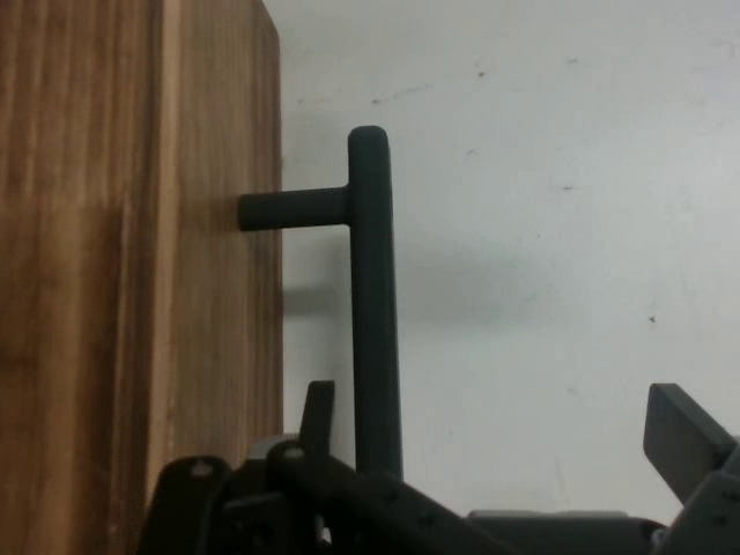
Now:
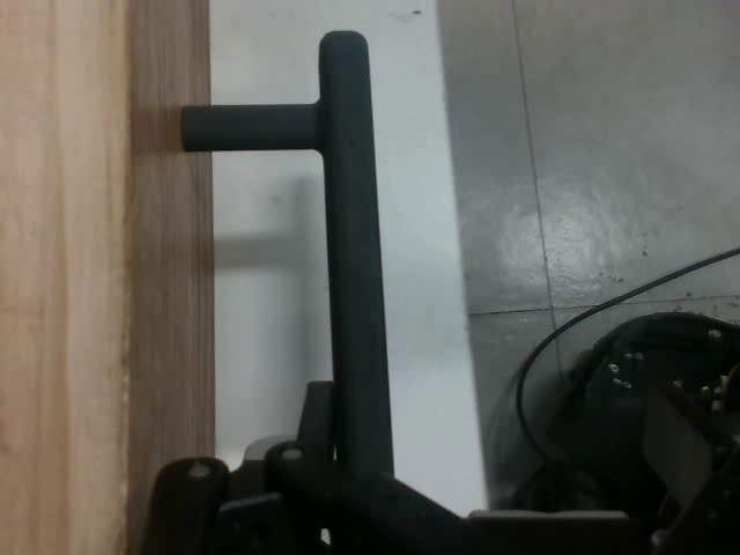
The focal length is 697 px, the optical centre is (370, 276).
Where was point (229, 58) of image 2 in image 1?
out of view
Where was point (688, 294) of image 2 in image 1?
out of view
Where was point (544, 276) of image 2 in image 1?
out of view
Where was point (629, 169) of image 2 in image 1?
out of view
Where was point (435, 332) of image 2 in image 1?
out of view
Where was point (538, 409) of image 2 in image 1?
out of view
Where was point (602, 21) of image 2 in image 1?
out of view
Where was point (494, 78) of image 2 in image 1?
out of view
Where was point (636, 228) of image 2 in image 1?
out of view
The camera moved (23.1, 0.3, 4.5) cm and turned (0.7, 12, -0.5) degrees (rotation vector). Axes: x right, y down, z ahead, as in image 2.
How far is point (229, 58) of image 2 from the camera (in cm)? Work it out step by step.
Match in image 1: out of view, so can't triangulate
Estimated depth ≈ 28.5 cm
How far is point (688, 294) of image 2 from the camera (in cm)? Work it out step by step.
Match in image 1: out of view, so can't triangulate
Estimated depth ≈ 99.7 cm
